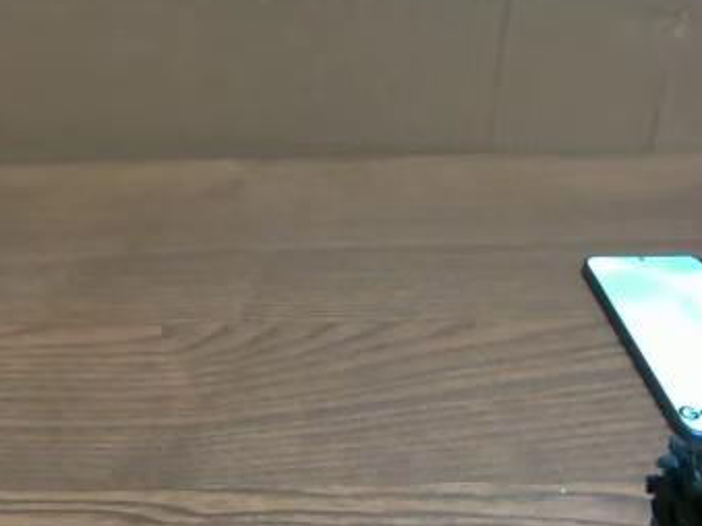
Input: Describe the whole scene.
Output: A brown wooden surface fills most of the view, with a plain brownish, cardboard-like surface behind it. A smartphone with its screen lit lies at the right edge. A dark, bumpy object pokes in at the bottom right corner.
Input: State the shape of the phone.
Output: It is a flat rectangle with rounded corners, partly cut off by the photo's edge.
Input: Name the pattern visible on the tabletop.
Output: Wood grain
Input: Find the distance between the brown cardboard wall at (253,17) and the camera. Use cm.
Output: 56.2 cm
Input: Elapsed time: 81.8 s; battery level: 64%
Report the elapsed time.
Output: 81.8 s
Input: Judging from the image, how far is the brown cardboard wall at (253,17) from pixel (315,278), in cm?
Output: 25.5 cm
